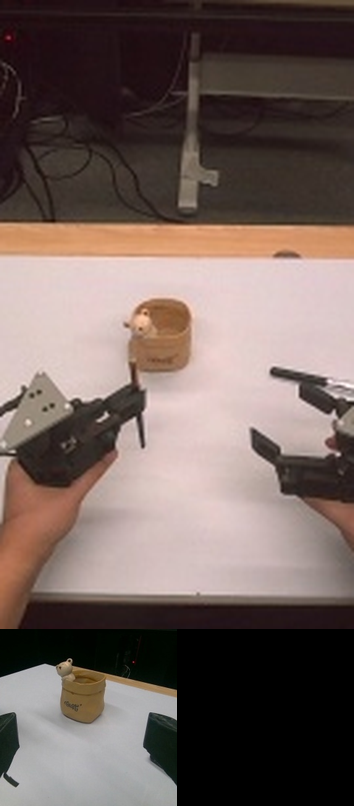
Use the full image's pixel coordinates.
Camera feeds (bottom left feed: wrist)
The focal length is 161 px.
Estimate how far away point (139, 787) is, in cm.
18.4
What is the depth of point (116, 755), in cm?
22.8
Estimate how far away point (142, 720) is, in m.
0.297
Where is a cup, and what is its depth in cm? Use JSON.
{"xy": [82, 697], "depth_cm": 26.6}
